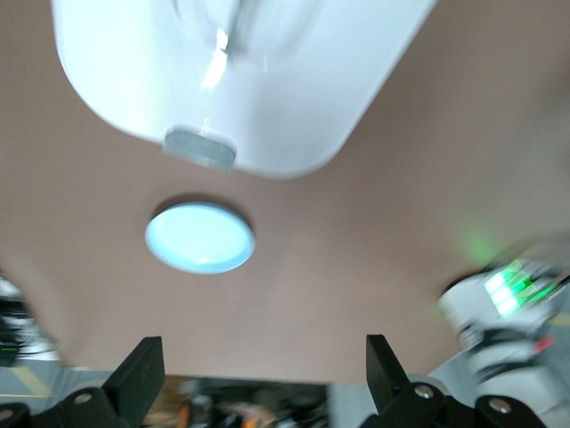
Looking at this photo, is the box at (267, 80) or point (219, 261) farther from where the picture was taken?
point (219, 261)
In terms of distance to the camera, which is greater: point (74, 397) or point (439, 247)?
point (439, 247)
